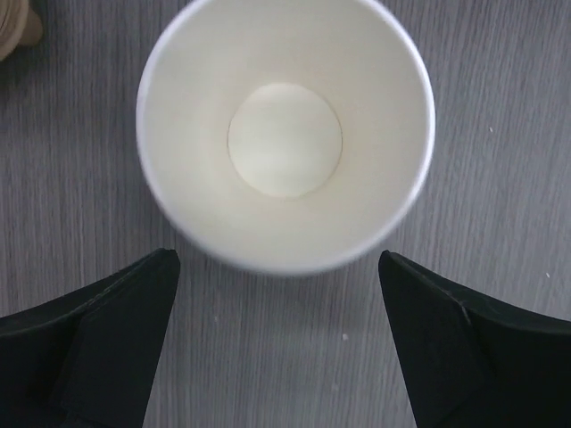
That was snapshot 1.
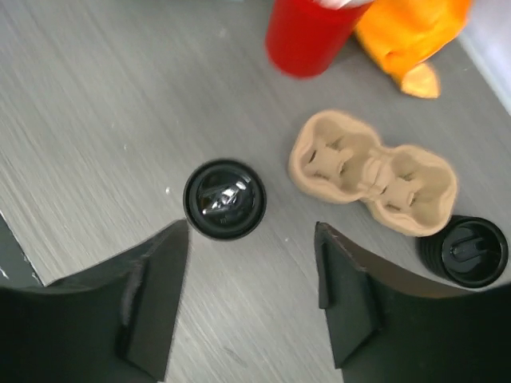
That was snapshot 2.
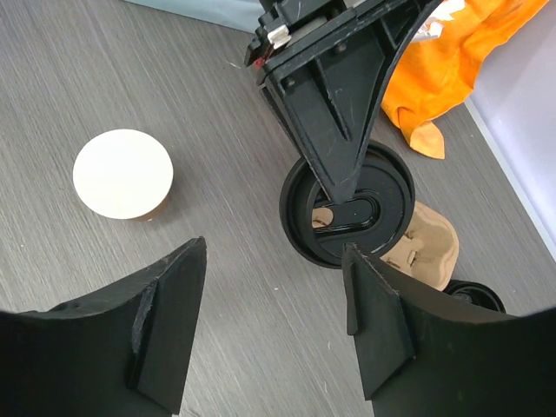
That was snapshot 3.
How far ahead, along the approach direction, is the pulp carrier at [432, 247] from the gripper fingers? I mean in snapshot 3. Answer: 15.9 centimeters.
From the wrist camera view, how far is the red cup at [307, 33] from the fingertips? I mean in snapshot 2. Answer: 29.2 centimeters.
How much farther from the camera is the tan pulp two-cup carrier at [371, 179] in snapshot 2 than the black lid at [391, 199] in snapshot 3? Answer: 17.3 centimeters.
